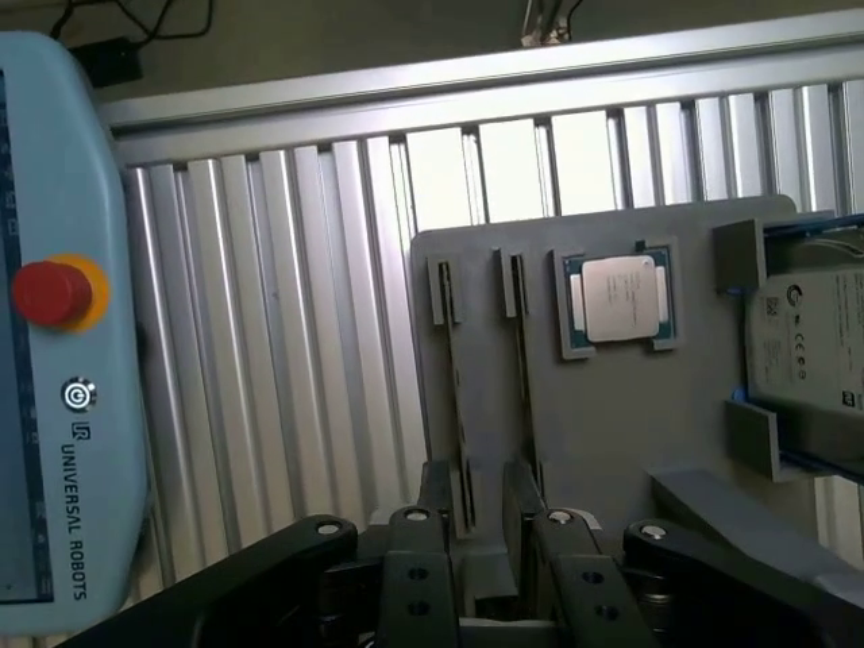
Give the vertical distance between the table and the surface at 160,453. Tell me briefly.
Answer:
Its height is 0 cm.
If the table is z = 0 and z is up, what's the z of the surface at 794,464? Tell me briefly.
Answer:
It's 4 cm up.
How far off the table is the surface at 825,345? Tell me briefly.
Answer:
Its height is 6 cm.
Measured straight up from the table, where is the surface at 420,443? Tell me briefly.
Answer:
It's 0 cm up.
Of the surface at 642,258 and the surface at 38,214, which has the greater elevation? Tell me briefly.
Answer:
The surface at 38,214 is higher.
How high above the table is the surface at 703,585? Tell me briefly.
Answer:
Its height is 20 cm.
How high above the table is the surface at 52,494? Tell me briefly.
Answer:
It's 4 cm up.
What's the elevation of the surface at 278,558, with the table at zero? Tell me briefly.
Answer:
It's 20 cm up.
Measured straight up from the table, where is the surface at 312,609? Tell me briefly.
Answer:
It's 20 cm up.
